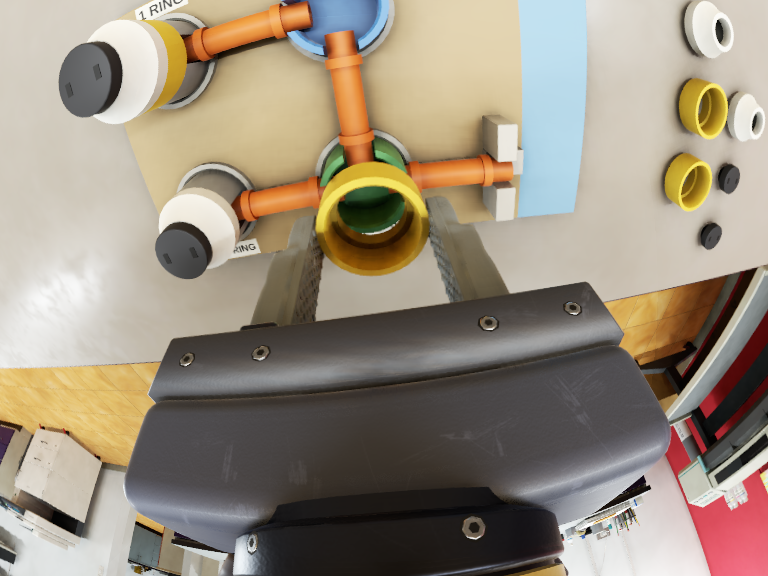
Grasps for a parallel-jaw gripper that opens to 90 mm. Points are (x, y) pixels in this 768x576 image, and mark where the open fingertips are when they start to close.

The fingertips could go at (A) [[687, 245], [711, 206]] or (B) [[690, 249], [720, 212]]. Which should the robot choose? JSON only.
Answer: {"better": "B", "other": "slips"}

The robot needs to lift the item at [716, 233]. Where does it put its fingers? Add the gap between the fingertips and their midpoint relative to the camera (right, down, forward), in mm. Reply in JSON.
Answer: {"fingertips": [[695, 250], [718, 213]], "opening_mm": 54, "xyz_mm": [364, -63, 269]}

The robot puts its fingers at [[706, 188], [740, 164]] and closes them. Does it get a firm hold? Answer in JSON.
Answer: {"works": true}

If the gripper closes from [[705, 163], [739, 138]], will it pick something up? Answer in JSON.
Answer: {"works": false, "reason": "misses"}

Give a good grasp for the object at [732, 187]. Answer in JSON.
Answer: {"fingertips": [[715, 197], [732, 153]]}

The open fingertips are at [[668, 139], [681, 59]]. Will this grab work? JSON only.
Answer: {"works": false, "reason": "slips"}

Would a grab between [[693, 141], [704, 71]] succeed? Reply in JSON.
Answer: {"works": true}

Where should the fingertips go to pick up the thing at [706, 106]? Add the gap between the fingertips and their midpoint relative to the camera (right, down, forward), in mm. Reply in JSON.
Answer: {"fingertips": [[687, 142], [702, 68]], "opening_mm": 71, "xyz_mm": [267, -156, 183]}

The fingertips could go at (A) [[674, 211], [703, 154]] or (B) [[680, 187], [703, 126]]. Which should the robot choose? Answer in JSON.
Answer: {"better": "A", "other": "blocked"}

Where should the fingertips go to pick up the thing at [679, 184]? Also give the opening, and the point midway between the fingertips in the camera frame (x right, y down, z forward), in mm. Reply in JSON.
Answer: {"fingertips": [[665, 209], [696, 144]], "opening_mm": 71, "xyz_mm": [275, -102, 227]}

